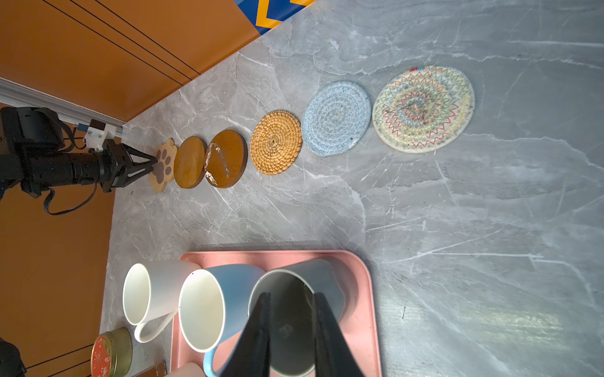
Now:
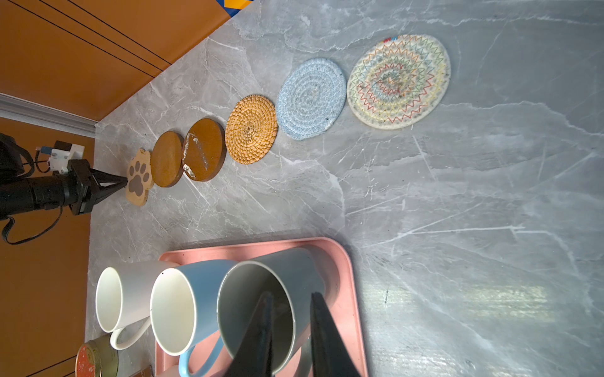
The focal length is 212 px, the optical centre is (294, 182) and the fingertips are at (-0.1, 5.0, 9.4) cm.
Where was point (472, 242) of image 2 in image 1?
[491, 266]
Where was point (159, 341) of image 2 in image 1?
[186, 337]
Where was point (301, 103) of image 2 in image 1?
[326, 121]
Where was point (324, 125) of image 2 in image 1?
[348, 144]
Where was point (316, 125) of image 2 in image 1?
[340, 144]
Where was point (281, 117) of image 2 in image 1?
[306, 133]
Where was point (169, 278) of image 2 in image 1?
[199, 279]
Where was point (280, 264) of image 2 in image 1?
[308, 274]
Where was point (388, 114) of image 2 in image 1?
[412, 139]
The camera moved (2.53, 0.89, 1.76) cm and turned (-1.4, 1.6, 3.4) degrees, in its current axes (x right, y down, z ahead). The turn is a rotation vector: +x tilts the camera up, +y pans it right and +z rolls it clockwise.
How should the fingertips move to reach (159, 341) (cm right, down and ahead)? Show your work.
In image 1: (186, 337)
Lens distortion: small
With the camera's turn undone = (186, 337) rotated by (1.4, -1.6, -3.4) degrees = (190, 338)
Disparity in x = 190 - 159 = 31 px
Pixels from centre = 190 - 294 = -104 px
Depth = (focal length · move right - pixels from centre · move ahead) / disparity = (212 · 2.53 - (-104) · 1.76) / 31 = (536.36 - (-183.04)) / 31 = 719.4 / 31 = 23.2 cm
Right of the camera ≈ -14.9 cm
Down from the camera ≈ 16.3 cm
Offset = (right, down, depth) - fingertips = (-14.9, 16.3, 23.2) - (-0.1, 5.0, 9.4) = (-14.8, 11.3, 13.8) cm
If I closed now, would that point be between the fingertips? no
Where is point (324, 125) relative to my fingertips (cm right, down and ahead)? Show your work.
In image 1: (348, 144)
Lens distortion: small, but non-square pixels can throw off triangulation
Depth ≈ 27.9 cm
Right of the camera ≈ 3.9 cm
Down from the camera ≈ -7.1 cm
Offset = (right, down, depth) - fingertips = (3.9, -7.1, 27.9) - (-0.1, 5.0, 9.4) = (4.0, -12.1, 18.5) cm
If I closed now, would that point be between the fingertips? no
